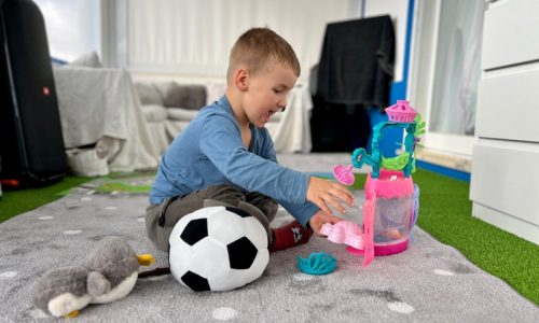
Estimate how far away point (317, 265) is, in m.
0.907
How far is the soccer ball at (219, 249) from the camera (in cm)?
78.1
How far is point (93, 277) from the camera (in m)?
0.697
